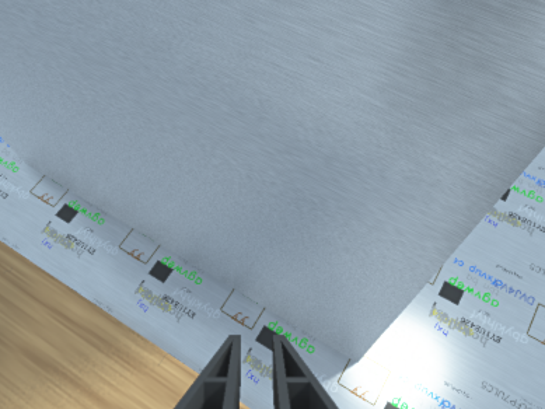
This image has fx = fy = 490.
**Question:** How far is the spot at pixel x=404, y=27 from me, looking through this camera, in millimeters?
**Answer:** 299 millimeters

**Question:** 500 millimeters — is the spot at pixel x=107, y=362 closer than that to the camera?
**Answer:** Yes

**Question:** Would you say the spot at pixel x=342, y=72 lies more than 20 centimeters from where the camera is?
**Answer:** Yes

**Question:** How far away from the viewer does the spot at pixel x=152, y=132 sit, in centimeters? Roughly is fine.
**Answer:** 67 centimeters

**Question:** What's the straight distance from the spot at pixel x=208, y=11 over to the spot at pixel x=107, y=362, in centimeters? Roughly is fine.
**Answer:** 27 centimeters

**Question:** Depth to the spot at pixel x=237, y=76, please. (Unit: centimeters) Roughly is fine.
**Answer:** 44 centimeters

